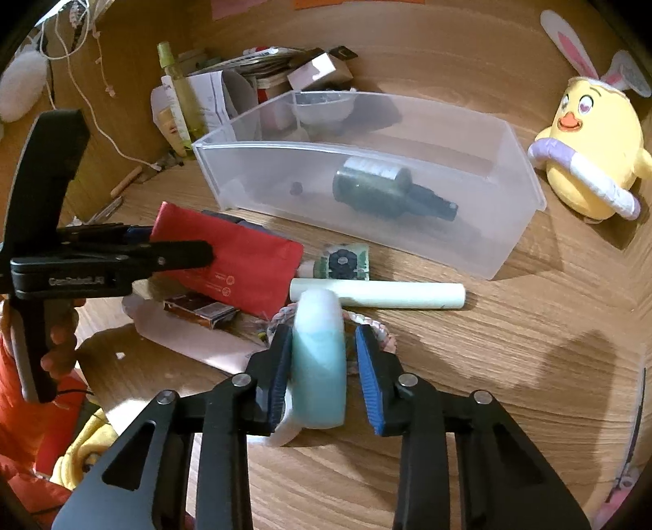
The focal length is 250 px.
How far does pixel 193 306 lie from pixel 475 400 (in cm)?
16.0

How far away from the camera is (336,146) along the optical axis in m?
0.136

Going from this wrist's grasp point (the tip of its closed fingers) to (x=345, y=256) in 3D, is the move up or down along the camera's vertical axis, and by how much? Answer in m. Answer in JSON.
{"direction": "up", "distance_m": 0.046}

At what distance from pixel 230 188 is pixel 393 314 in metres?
0.174

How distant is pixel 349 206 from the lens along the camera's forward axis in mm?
167

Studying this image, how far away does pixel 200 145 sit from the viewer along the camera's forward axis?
176mm

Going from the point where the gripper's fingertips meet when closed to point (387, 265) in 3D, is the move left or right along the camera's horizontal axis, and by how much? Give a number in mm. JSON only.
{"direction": "right", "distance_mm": 45}

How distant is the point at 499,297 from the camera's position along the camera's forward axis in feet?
0.466

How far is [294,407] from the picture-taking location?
9.8 centimetres

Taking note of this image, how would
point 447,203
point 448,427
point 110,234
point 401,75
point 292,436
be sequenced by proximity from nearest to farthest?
1. point 448,427
2. point 292,436
3. point 447,203
4. point 110,234
5. point 401,75

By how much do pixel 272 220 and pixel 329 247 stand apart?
0.073m

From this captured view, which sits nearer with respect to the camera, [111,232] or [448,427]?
[448,427]

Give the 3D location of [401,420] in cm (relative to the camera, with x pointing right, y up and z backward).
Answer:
(2.3, -4.3, -6.1)

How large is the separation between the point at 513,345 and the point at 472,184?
4.02 inches

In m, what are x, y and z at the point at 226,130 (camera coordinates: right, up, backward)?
(-0.090, 0.133, -0.199)

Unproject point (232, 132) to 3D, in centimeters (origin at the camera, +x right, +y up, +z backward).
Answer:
(-8.6, 13.4, -20.6)

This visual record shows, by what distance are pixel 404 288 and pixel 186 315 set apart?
0.443ft

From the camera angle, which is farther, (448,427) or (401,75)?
(401,75)

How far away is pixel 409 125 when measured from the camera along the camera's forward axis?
0.753 feet

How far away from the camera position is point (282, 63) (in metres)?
0.264

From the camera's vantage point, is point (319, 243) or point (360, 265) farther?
point (319, 243)

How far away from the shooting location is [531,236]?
17.0 cm

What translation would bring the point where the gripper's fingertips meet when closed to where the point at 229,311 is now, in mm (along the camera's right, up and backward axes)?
(-60, 11, -22)

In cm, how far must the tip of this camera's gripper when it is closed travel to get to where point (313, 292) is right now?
2.7

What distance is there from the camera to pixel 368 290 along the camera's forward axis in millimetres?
146

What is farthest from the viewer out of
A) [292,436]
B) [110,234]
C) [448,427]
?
[110,234]

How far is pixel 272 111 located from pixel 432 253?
0.749 feet
